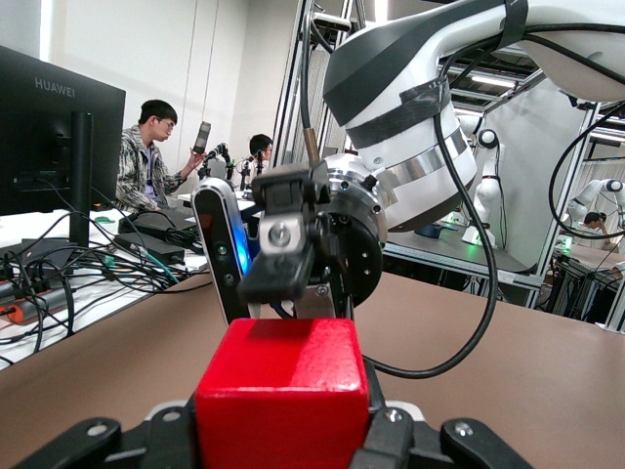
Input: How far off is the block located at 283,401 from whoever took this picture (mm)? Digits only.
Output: 109
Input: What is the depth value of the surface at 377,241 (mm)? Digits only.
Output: 277
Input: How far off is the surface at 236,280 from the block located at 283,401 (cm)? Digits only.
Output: 14.3
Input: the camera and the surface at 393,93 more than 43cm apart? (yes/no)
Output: no
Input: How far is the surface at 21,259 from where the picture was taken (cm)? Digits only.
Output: 75.0
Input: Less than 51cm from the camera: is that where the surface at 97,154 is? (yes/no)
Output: no
